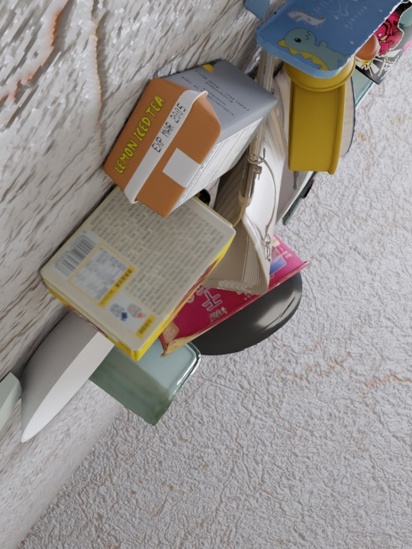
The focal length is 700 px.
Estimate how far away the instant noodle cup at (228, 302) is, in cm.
71.0
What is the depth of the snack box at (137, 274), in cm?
47.6
